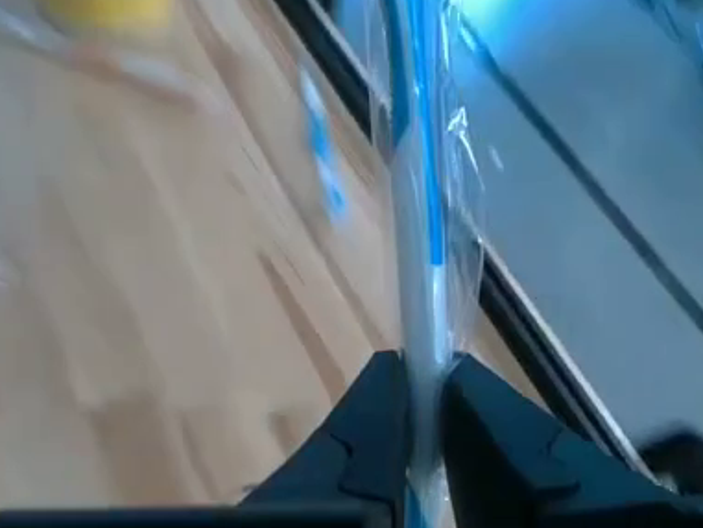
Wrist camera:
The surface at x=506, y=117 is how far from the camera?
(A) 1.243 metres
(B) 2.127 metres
B
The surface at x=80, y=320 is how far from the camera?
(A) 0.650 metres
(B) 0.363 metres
B
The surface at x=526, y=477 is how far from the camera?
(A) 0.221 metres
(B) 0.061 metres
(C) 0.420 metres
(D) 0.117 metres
B
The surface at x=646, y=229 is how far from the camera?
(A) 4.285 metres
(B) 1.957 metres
B
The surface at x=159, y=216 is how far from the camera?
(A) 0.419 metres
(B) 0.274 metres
A
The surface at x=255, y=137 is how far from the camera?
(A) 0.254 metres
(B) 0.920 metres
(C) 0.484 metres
C
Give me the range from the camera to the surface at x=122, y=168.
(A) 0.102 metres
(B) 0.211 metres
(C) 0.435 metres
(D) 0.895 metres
C
